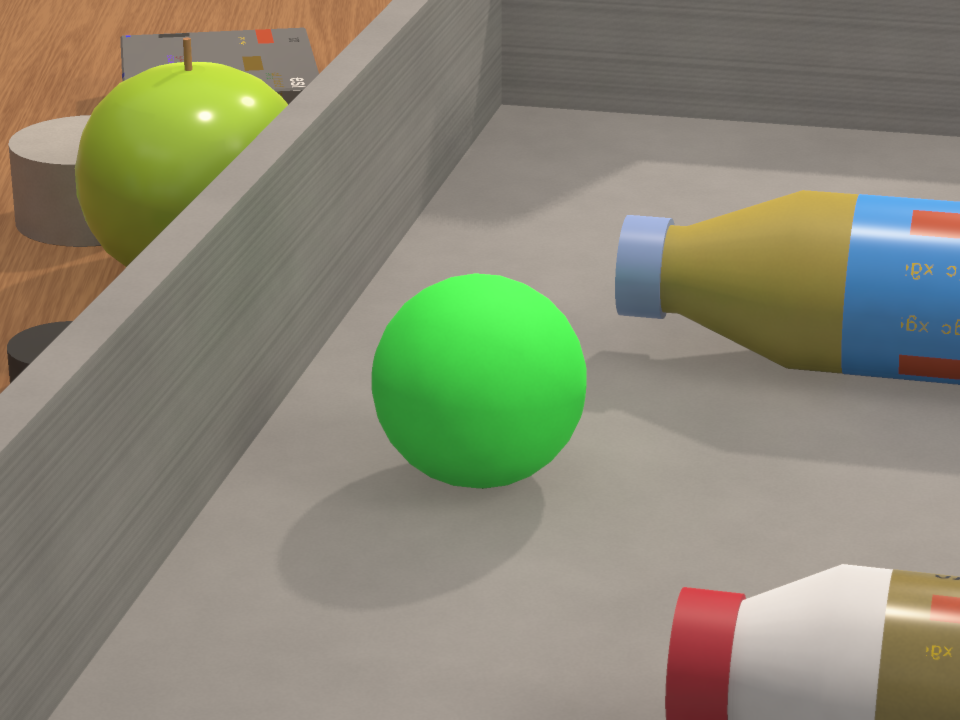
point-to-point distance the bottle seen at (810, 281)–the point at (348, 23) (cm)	42.7
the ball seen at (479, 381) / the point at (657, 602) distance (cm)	7.3
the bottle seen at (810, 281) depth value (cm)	68.2
